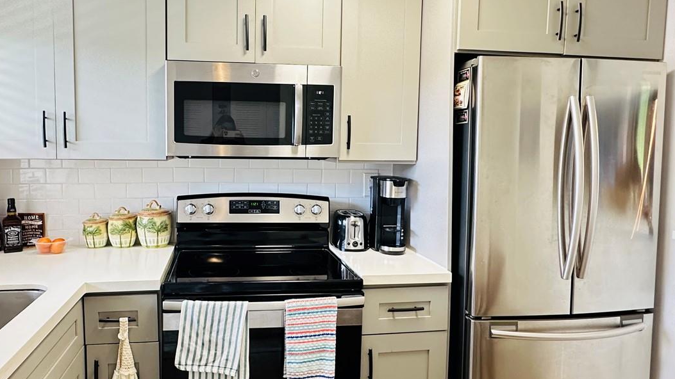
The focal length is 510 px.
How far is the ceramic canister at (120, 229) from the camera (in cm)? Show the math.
Opposite edges: (122, 206), (122, 248)
True size: about 20.3 cm
Size in pixels = 248 - 206 = 42 px
Distance from the camera = focal length * true size / size in pixels = 510 * 20.3 / 42 = 246.5 cm
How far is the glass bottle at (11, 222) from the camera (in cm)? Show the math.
Opposite edges: (10, 197), (13, 252)
True size: about 25.9 cm
Size in pixels = sqrt((13 - 10)^2 + (252 - 197)^2) = 55 px
Distance from the camera = focal length * true size / size in pixels = 510 * 25.9 / 55 = 240.2 cm
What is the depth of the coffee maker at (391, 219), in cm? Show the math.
Opposite edges: (389, 176), (389, 254)
True size: about 37.9 cm
Size in pixels = 254 - 176 = 78 px
Distance from the camera = focal length * true size / size in pixels = 510 * 37.9 / 78 = 247.8 cm
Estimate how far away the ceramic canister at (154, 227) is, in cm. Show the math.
Opposite edges: (154, 199), (154, 248)
True size: about 23.6 cm
Size in pixels = 248 - 199 = 49 px
Distance from the camera = focal length * true size / size in pixels = 510 * 23.6 / 49 = 245.6 cm
